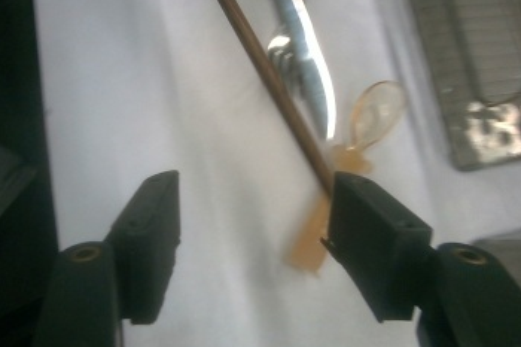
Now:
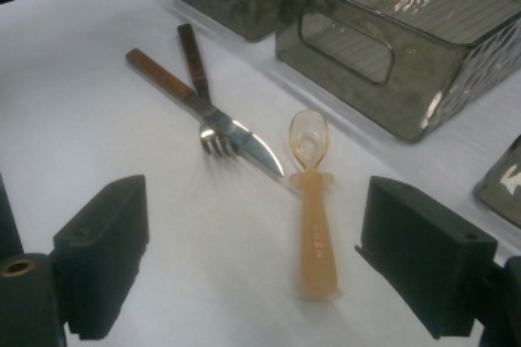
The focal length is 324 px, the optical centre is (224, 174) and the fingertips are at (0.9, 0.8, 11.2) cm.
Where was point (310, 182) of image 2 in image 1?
[348, 163]
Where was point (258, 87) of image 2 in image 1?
[358, 13]
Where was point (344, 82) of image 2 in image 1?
[450, 64]
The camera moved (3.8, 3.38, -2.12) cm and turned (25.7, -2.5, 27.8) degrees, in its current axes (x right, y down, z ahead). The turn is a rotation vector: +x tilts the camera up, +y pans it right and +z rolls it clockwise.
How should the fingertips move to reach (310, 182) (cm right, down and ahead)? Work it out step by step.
Same point in image 1: (348, 163)
Lens distortion: small
Corrected for the turn = (348, 163) rotated by (-25.7, 2.5, -27.8) degrees = (386, 244)
Parallax in x = 386 - 310 = 76 px
Pixels from centre = 386 - 224 = 162 px
Depth = (focal length · move right - pixels from centre · move ahead) / parallax = (324 · 3.8 - 162 · (-2.12)) / 76 = (1231.2 - (-343.44)) / 76 = 1574.64 / 76 = 20.7 cm
Right of the camera = (x - centre x) · depth / focal length = (310 - 224) · 20.7 / 324 = 5.5 cm
Down from the camera = (y - centre y) · depth / focal length = (182 - 174) · 20.7 / 324 = 0.5 cm
Offset = (right, down, depth) - fingertips = (5.5, 0.5, 20.7) - (0.9, 0.8, 11.2) = (4.6, -0.3, 9.5) cm
Would closing now pinch that exact spot? no
